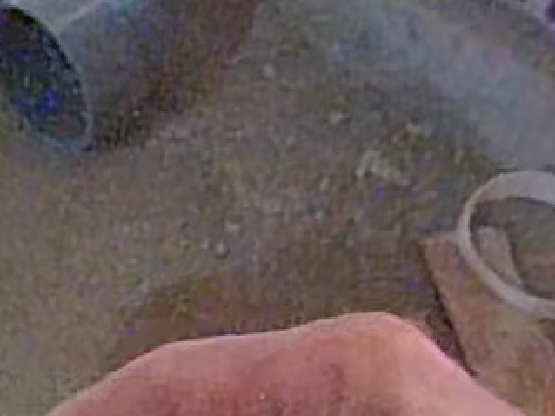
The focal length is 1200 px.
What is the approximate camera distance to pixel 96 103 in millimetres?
730

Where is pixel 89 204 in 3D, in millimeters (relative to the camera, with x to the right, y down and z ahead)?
(-110, -3, 708)

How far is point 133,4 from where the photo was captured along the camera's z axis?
2.441ft

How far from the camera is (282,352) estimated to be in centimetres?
25.3

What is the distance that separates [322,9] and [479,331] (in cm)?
23.5

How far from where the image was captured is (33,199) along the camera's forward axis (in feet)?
2.303

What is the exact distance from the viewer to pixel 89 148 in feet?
2.392

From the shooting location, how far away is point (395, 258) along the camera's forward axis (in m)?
0.701

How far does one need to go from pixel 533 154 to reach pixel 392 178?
0.261ft

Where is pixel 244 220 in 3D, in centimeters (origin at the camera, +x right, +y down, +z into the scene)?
(-2.0, 0.7, 72.3)

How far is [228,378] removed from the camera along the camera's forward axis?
0.846 ft

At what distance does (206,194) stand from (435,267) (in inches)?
5.60

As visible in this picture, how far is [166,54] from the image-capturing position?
2.483 ft

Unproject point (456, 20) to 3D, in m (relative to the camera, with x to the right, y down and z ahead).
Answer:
(0.100, -0.108, 0.737)

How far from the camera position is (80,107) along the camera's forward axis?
0.727m

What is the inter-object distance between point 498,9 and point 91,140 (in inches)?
9.58

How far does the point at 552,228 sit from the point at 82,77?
286mm

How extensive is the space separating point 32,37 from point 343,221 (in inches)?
8.57
